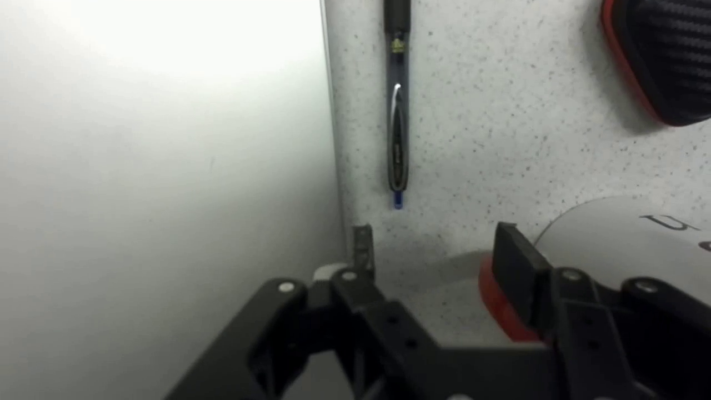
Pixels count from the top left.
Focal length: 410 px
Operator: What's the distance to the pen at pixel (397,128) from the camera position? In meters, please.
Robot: 0.192 meters.
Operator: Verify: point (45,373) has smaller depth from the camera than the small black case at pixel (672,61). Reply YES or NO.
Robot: NO.
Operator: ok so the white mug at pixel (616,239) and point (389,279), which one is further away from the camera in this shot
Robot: Point (389,279).
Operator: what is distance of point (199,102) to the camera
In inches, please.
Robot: 7.1 inches.
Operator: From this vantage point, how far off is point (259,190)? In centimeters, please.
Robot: 19.2 centimeters.
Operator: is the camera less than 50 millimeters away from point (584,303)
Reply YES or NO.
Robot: NO.
